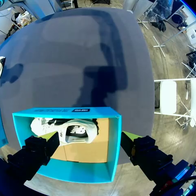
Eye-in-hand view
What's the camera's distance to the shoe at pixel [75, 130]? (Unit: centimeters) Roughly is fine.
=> 30 cm.
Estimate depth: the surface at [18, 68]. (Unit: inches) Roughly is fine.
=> 13 in.
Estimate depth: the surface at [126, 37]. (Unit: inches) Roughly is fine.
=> 14 in.
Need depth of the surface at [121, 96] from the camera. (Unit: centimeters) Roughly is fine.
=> 35 cm.
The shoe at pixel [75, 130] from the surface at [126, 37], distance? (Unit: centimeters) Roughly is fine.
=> 49 cm.
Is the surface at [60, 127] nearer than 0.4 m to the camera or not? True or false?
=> True.
